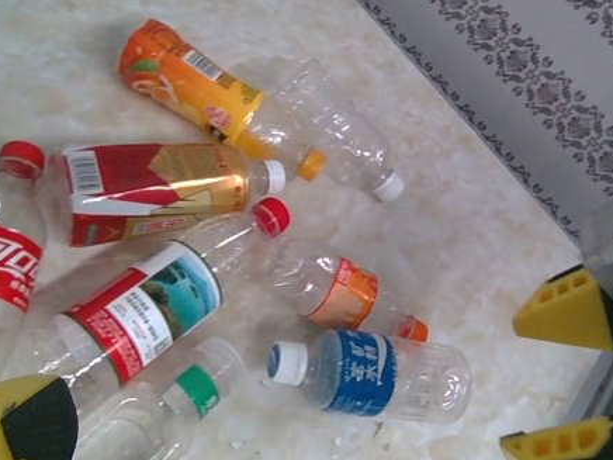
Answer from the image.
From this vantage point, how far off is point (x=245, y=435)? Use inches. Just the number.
16.3
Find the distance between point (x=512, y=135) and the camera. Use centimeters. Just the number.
75.6
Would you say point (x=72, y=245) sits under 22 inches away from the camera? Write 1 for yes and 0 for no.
1
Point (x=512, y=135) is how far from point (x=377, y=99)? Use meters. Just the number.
0.225
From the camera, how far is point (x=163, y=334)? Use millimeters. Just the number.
374
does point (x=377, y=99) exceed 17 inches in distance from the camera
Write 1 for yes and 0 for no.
1
